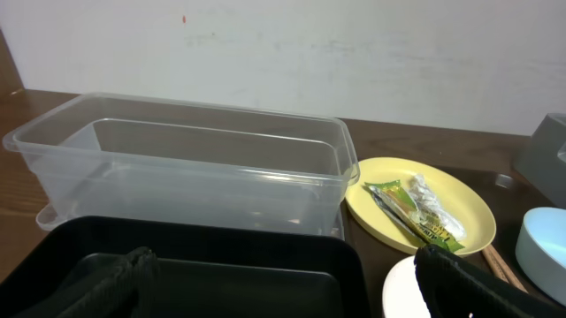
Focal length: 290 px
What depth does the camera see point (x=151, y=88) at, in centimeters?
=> About 58.8 centimeters.
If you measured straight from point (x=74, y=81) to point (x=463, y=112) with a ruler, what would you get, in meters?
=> About 0.810 meters.
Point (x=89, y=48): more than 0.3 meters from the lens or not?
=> Yes.
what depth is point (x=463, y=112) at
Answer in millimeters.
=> About 598 millimeters.
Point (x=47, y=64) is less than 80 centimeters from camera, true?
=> Yes.
